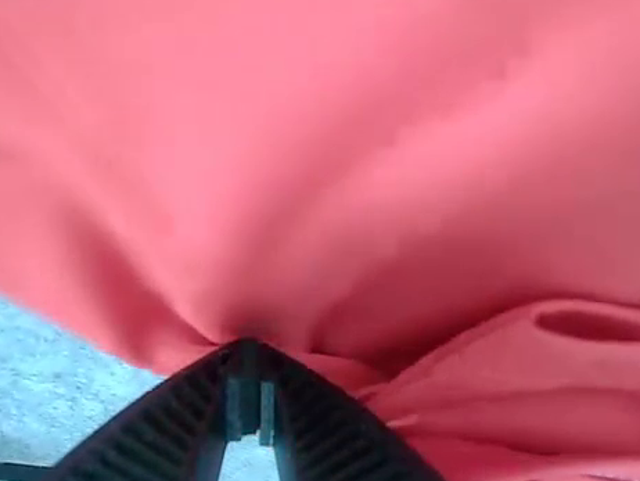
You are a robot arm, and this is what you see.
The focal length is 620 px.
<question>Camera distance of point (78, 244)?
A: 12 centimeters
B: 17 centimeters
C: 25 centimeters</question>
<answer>A</answer>
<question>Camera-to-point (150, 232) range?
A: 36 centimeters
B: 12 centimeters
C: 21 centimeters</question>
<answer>B</answer>
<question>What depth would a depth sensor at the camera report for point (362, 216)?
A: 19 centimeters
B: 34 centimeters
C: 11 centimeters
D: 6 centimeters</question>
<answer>C</answer>
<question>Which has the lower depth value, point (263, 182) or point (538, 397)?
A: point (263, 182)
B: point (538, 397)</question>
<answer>A</answer>
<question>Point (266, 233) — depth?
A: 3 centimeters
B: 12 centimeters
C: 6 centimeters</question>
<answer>B</answer>
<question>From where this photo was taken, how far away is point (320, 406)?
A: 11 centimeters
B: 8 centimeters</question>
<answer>A</answer>
